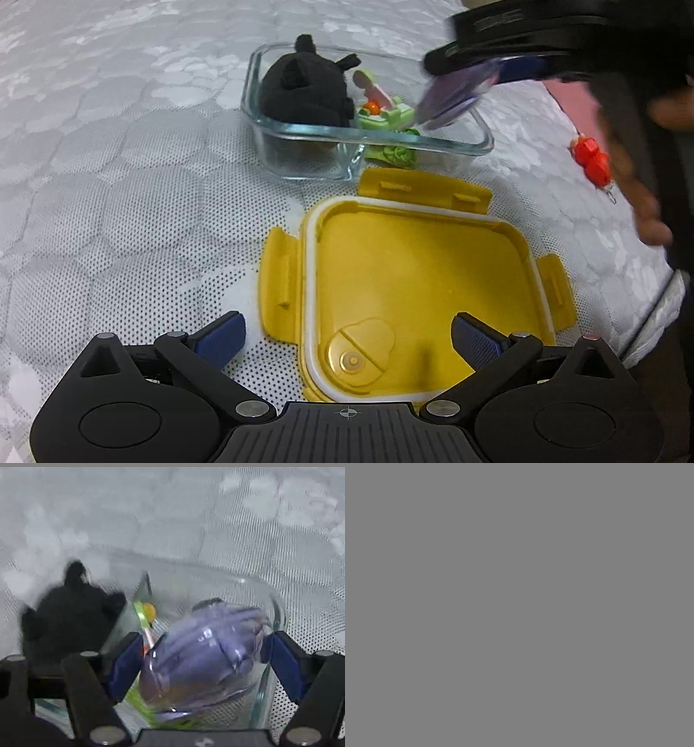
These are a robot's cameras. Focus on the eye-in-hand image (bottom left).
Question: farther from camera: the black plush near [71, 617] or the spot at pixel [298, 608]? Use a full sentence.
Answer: For the black plush near [71, 617] versus the spot at pixel [298, 608], the deeper object is the spot at pixel [298, 608].

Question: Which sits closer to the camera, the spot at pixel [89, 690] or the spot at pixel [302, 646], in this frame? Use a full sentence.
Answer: Comparing the spot at pixel [89, 690] and the spot at pixel [302, 646], the smaller distance from the camera belongs to the spot at pixel [89, 690].

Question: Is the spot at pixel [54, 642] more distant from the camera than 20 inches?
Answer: No

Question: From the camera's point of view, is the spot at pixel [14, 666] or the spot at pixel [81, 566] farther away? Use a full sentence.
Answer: Of the spot at pixel [81, 566] and the spot at pixel [14, 666], the one farther from the camera is the spot at pixel [81, 566].

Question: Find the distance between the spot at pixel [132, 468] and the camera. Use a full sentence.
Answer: The spot at pixel [132, 468] sits 17.1 inches from the camera.

